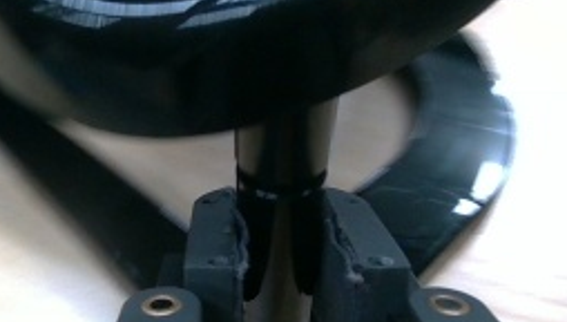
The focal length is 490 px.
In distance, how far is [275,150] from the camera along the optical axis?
81mm

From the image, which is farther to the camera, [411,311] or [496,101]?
[496,101]

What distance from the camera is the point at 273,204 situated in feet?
0.28

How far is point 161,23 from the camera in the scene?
0.06 meters

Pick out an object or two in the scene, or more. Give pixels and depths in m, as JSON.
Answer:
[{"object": "upright black post", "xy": [284, 184], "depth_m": 0.084}]

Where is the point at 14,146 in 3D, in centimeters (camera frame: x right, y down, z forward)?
(-12.3, -0.7, 21.3)

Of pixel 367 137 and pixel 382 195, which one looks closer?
pixel 382 195

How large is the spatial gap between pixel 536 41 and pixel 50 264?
0.981 ft

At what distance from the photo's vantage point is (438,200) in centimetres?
18.7

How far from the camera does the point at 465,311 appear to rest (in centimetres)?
7.0

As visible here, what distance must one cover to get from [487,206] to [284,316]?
4.81 inches

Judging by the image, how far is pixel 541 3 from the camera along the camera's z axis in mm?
365

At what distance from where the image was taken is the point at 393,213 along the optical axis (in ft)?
0.59

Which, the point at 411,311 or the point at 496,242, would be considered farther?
the point at 496,242

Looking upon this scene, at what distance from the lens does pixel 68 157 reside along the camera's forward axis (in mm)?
206

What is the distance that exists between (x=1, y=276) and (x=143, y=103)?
0.425 ft

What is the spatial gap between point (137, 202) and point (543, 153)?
175mm

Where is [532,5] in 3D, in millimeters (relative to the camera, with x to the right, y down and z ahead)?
(170, -106, 360)
